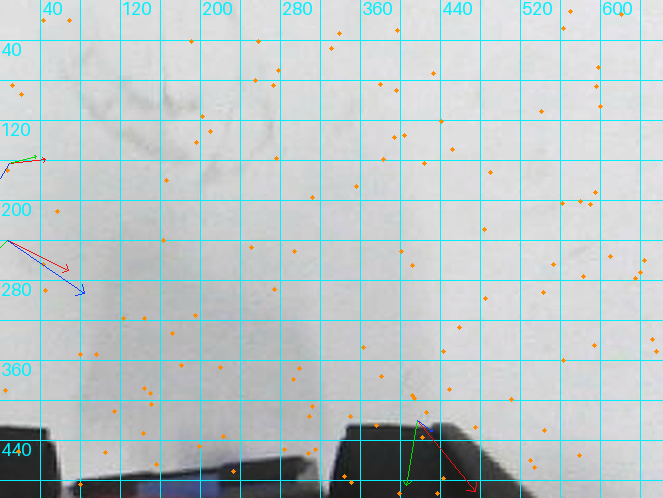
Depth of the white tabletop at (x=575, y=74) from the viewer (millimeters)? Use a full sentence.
The depth at the white tabletop at (x=575, y=74) is 160 millimeters.
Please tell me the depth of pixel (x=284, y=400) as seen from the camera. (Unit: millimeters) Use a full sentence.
From where the picture was taken, pixel (x=284, y=400) is about 153 millimeters away.
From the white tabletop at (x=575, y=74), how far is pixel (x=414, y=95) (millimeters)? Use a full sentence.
The vector from the white tabletop at (x=575, y=74) to pixel (x=414, y=95) has a length of 24 millimeters.
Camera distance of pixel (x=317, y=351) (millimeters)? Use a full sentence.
Looking through the camera, pixel (x=317, y=351) is about 154 millimeters away.
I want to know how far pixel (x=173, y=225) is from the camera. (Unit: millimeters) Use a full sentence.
From the lens, pixel (x=173, y=225) is about 152 millimeters away.
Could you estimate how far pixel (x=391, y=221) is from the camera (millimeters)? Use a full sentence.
Pixel (x=391, y=221) has a depth from the camera of 155 millimeters.
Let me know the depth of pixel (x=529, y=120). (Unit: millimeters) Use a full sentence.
The distance between the lens and pixel (x=529, y=120) is 159 millimeters.
